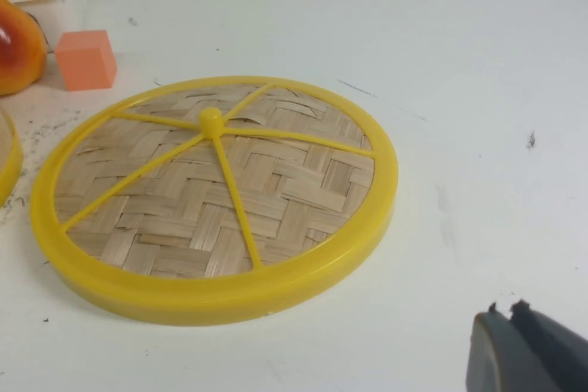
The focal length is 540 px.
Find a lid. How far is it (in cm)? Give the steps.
Location: (214, 196)
Opposite edges: (32, 225), (398, 175)
Size in the image = √((398 - 32)² + (225 - 175)²) = 369 px
Actual size ≈ 21.4 cm
Distance = focal length × actual size / size in the image = 540 × 21.4 / 369 = 31.3 cm
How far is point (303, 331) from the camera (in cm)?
26.5
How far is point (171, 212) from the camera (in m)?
0.295
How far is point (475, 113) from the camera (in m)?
0.387
